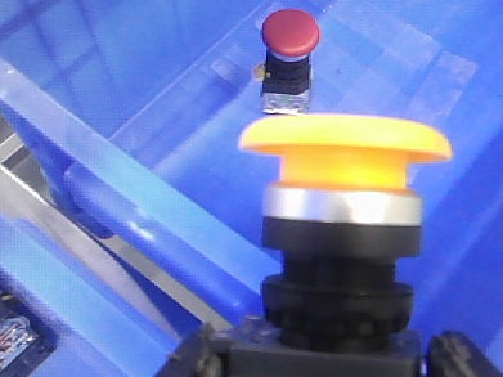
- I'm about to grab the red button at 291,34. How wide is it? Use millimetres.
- 36mm
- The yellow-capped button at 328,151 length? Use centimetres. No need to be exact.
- 4cm
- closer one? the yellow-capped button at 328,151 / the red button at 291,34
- the yellow-capped button
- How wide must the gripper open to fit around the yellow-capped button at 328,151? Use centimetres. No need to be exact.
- 1cm
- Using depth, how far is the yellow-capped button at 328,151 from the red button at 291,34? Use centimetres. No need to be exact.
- 32cm
